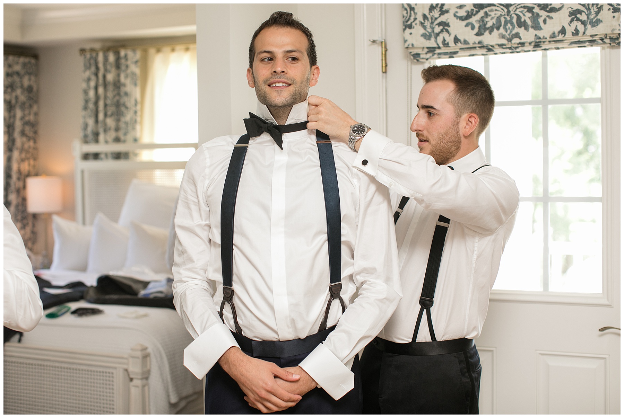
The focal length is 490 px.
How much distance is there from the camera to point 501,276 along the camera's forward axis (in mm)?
2066

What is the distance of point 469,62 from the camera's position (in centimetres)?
205

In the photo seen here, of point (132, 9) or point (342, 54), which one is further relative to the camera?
point (132, 9)

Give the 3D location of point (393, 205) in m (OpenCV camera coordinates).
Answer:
(0.27, -0.01, 1.65)

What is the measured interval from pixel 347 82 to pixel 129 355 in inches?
60.5

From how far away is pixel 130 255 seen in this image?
3.65m

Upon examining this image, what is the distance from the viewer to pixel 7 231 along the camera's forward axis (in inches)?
41.5

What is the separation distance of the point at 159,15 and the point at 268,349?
399cm

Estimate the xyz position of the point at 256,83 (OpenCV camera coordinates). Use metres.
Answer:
(-0.15, -0.35, 1.36)

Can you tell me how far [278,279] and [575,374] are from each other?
1403mm

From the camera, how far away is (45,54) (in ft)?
16.5

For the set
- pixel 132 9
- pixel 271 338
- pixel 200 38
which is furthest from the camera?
pixel 132 9

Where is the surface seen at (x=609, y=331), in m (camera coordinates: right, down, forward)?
(1.16, 0.48, 1.91)

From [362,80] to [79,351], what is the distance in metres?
1.76

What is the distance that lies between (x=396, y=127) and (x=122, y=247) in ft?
8.64

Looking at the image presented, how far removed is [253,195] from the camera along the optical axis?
1.32 meters

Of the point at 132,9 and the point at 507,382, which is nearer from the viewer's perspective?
the point at 507,382

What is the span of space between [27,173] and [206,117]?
4.08 meters

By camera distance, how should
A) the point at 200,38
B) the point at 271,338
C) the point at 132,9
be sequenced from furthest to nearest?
the point at 132,9, the point at 200,38, the point at 271,338

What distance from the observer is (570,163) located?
6.52ft

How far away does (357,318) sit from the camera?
1233 mm

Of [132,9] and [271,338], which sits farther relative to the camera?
[132,9]

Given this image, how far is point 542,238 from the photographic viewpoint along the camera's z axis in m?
2.04
